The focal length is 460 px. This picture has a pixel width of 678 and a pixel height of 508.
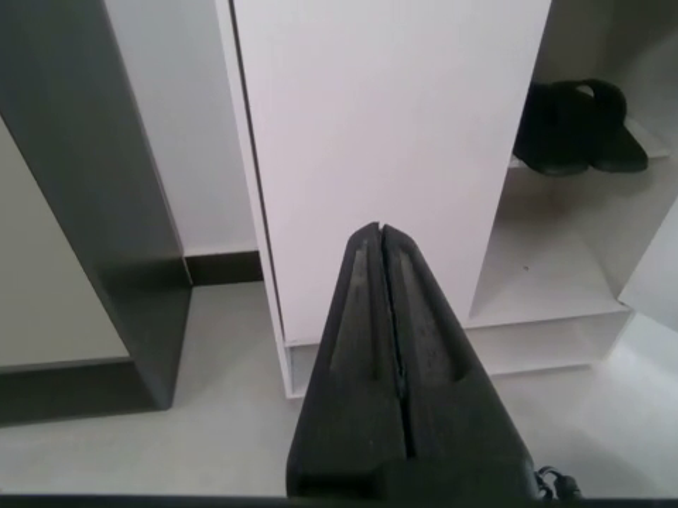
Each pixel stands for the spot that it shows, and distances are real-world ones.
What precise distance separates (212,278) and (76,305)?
0.37m

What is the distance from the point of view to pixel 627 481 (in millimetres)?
630

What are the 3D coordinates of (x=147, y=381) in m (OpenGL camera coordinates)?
(-0.269, -0.180, -0.646)

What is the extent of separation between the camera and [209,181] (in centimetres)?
76.7

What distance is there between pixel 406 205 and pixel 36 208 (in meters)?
0.36

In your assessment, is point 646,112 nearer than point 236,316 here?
Yes

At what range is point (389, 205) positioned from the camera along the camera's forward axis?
1.598ft

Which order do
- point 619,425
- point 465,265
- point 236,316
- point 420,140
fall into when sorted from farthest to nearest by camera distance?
point 236,316
point 619,425
point 465,265
point 420,140

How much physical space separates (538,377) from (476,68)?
0.54m

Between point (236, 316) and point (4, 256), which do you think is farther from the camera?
point (236, 316)

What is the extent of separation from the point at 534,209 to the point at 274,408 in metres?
0.55

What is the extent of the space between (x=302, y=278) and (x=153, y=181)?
0.34 meters

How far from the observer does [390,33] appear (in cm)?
37.2

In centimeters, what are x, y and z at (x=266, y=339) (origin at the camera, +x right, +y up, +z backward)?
(-12.7, -14.9, -80.2)

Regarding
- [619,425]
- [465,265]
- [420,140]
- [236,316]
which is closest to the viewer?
[420,140]

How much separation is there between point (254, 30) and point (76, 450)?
62.8 centimetres

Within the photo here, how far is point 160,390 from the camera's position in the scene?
0.67 m

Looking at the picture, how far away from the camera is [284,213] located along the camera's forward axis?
1.569 ft

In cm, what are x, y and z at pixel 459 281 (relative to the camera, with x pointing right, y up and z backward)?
(15.3, -3.5, -58.0)

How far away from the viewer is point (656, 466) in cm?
64.7

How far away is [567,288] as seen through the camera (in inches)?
27.01

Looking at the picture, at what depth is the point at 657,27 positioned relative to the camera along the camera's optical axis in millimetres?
571
